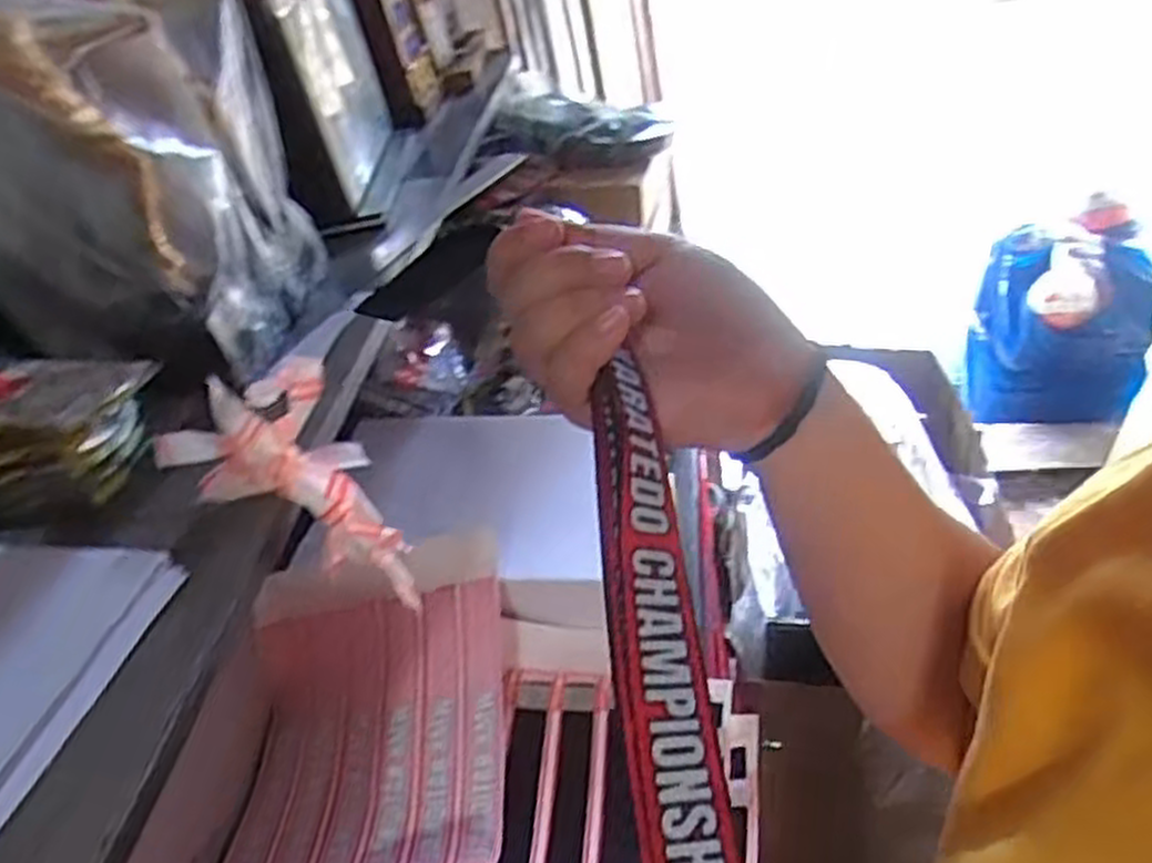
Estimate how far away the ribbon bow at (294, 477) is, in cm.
49.6
